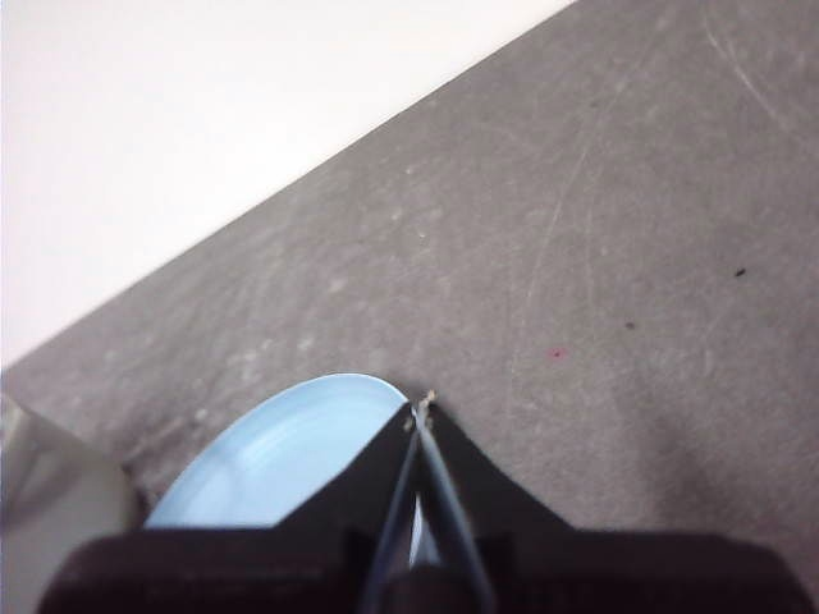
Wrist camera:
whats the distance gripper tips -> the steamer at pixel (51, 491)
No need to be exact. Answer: From the end effector fingertips to the steamer at pixel (51, 491) it is 10 in.
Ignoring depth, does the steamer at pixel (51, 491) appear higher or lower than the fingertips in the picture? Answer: The steamer at pixel (51, 491) is lower in the picture.
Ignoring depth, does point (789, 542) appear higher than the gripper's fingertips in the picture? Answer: No.
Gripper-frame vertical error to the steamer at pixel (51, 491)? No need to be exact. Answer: The up/down offset of the steamer at pixel (51, 491) from the tool axis, in gripper coordinates, is 5 in down.
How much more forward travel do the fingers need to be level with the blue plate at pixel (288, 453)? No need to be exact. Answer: Only counting the approach direction, the blue plate at pixel (288, 453) is forward of the fingertip plane by 7 in.
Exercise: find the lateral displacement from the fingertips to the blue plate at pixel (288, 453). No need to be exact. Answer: Lining my fingers up with the blue plate at pixel (288, 453) takes a sideways move of 3 in left.
